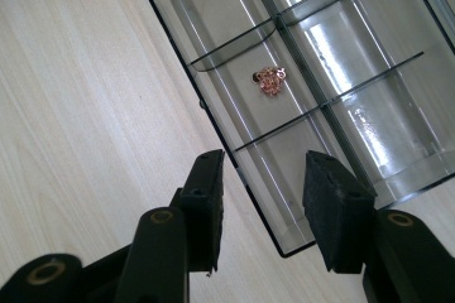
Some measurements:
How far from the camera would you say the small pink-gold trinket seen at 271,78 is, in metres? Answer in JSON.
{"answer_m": 0.182}

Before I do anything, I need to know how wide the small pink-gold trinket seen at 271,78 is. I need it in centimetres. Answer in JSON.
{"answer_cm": 1.9}

